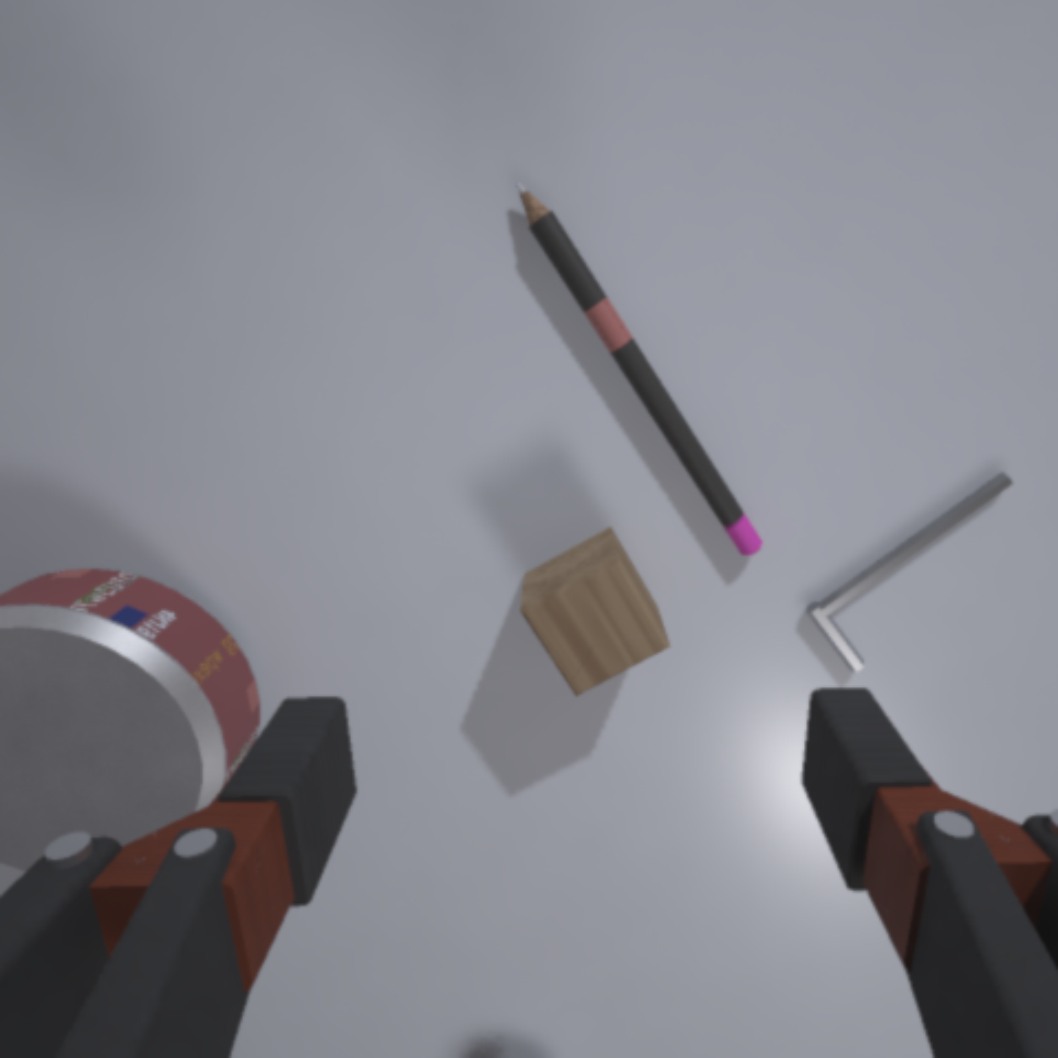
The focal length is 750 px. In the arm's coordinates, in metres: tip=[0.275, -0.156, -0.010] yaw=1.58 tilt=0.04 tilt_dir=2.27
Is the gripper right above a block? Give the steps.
Block: at (594, 611)
Spot straight below the gripper: (571, 584)
Gap right in the image ≈ 0.006 m
Gap up in the image ≈ -0.008 m
Image right, in the arm's axes = (cos(yaw), sin(yaw)) = (cos(1.58), sin(1.58)) = (-0.009, 1.000)
Image up, in the arm's axes = (-sin(yaw), cos(yaw)) = (-1.000, -0.009)
Move = gap right × image right + gap up × image up = 0.006 × (-0.009, 1.000) + (-0.008) × (-1.000, -0.009) = (0.008, 0.006) m
New position = tip + move = (0.275, -0.156) + (0.008, 0.006) = (0.283, -0.150) m
Length of the move = √(0.008² + 0.006²) = 0.010 m
Lined up (within 0.02 m)? 0.010 < 0.02, so yes
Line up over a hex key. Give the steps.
Hex key: at (889, 563)
Spot straight below the gripper: (571, 584)
Gap right in the image ≈ 0.098 m
Gap up in the image ≈ -0.006 m (measured parallel to the ground, though from here the point appears above the landing spot)
Image right, in the arm's axes = (cos(yaw), sin(yaw)) = (cos(1.58), sin(1.58)) = (-0.009, 1.000)
Image up, in the arm's axes = (-sin(yaw), cos(yaw)) = (-1.000, -0.009)
Move = gap right × image right + gap up × image up = 0.098 × (-0.009, 1.000) + (-0.006) × (-1.000, -0.009) = (0.005, 0.098) m
New position = tip + move = (0.275, -0.156) + (0.005, 0.098) = (0.280, -0.058) m
Length of the move = √(0.005² + 0.098²) = 0.098 m
Lined up to begin with (within 0.02 m)? 0.098 ≥ 0.02, so no
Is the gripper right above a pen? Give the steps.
Pen: at (638, 371)
Spot straight below the gripper: (571, 584)
Gap right in the image ≈ 0.019 m
Gap up in the image ≈ 0.053 m
Image right, in the arm's axes = (cos(yaw), sin(yaw)) = (cos(1.58), sin(1.58)) = (-0.009, 1.000)
Image up, in the arm's axes = (-sin(yaw), cos(yaw)) = (-1.000, -0.009)
Move = gap right × image right + gap up × image up = 0.019 × (-0.009, 1.000) + 0.053 × (-1.000, -0.009) = (-0.053, 0.019) m
New position = tip + move = (0.275, -0.156) + (-0.053, 0.019) = (0.222, -0.137) m
Length of the move = √((-0.053)² + 0.019²) = 0.056 m
Lined up (within 0.02 m)? 0.056 ≥ 0.02, so no
